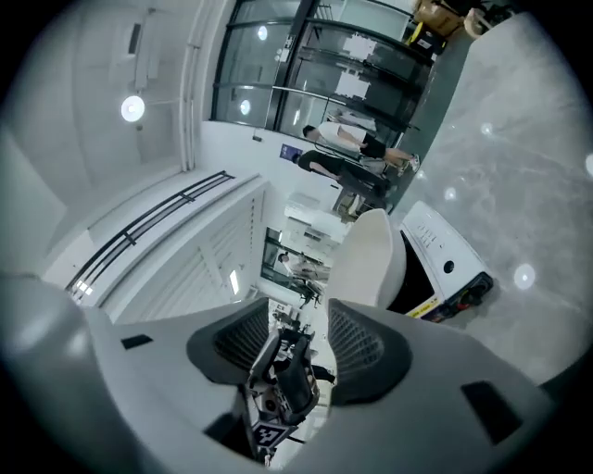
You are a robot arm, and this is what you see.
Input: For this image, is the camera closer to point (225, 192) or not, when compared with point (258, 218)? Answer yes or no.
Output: Yes
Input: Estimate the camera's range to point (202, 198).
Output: ~1.74 metres
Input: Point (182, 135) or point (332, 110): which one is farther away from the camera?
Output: Point (182, 135)
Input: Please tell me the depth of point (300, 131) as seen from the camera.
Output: ~2.20 metres
